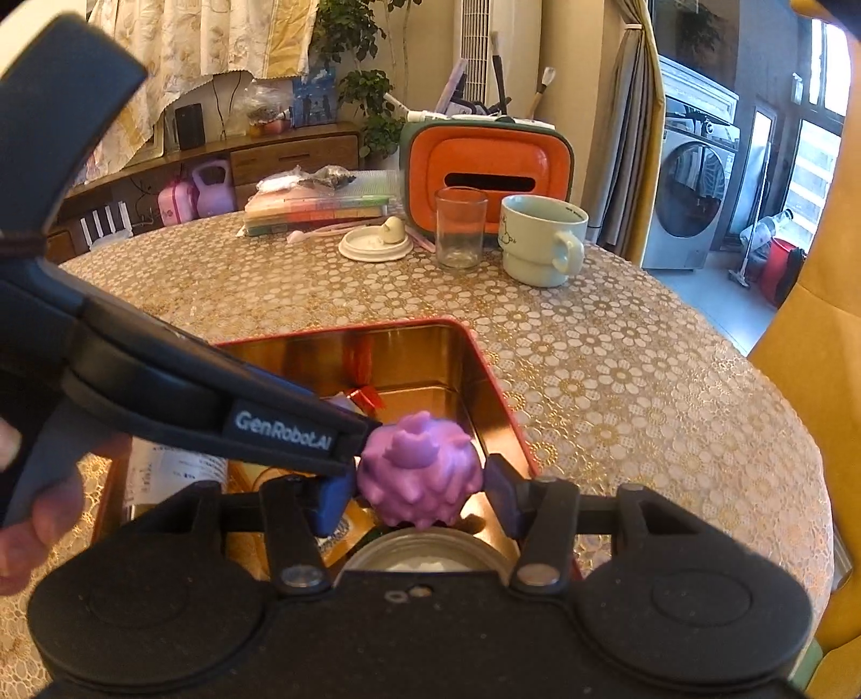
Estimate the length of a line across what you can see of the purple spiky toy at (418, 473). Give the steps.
Physical size ≈ 4.2 cm
Opposite edges: (360, 493), (477, 454)
Size in pixels = √((477 - 360)² + (493 - 454)²) = 123 px
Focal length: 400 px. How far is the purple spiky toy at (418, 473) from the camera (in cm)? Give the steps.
Depth = focal length × physical size / size in pixels = 400 × 4.2 / 123 = 13.7 cm
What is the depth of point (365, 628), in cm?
4.6
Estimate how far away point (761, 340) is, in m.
0.605
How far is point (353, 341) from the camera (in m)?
0.222
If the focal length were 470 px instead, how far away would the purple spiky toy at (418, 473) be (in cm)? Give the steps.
Depth = focal length × physical size / size in pixels = 470 × 4.2 / 123 = 16.0 cm
